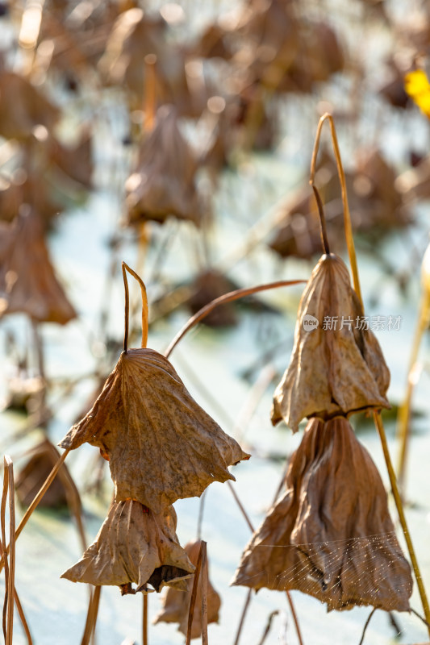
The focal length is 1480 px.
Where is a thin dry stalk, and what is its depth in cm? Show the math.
Pixel: (344, 194)
Opposite edges: (322, 117), (361, 301)
Size in the image = √((361 - 322)² + (301 - 117)²) = 188 px
True size ≈ 23.0 cm
Distance from the camera = focal length · true size / size in the image = 1480 · 23.0 / 188 = 181.1 cm
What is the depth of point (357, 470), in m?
1.80
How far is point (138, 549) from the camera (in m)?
1.64
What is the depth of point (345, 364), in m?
1.74
